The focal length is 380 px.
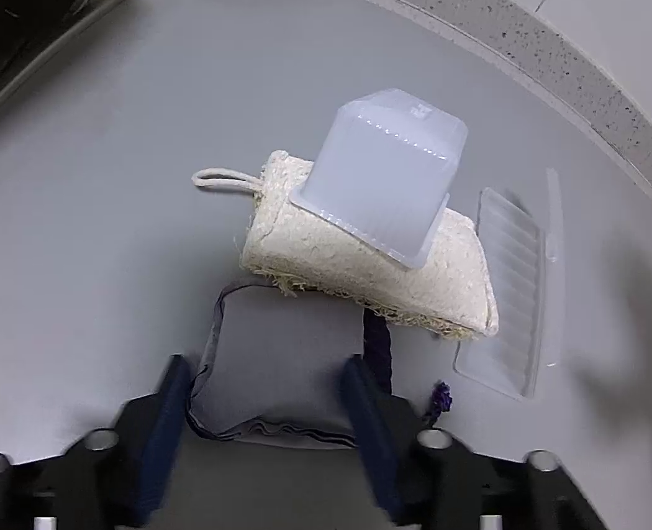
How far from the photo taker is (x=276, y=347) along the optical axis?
12.0 cm

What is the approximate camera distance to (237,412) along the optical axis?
110 millimetres

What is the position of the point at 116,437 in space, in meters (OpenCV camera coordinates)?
(-0.045, 0.038, 0.069)

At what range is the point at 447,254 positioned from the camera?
145mm

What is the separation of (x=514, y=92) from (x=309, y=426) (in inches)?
12.61

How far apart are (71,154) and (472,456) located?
0.604ft

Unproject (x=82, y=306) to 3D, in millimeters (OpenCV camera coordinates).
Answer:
(-87, 15, 116)

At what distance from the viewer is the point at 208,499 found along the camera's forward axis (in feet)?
0.346

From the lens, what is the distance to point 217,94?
0.578 feet

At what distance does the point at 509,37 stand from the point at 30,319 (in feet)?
1.387

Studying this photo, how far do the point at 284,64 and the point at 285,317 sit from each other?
0.155 metres

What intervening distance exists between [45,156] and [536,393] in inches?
10.31

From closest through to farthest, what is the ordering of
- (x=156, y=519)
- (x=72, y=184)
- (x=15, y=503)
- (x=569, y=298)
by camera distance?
1. (x=15, y=503)
2. (x=156, y=519)
3. (x=72, y=184)
4. (x=569, y=298)

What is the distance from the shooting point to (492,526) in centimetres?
13.0

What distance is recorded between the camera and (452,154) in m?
0.113

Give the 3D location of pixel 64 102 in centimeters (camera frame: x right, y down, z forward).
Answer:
(-12.9, -8.5, 14.7)

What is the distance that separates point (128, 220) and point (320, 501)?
0.423ft

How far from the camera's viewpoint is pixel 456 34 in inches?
11.78

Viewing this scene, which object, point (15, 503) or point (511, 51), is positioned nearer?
point (15, 503)

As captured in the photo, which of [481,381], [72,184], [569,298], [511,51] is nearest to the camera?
[72,184]

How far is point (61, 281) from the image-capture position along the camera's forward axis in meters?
0.117

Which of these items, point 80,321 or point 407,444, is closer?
point 407,444

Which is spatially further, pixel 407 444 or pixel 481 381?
pixel 481 381
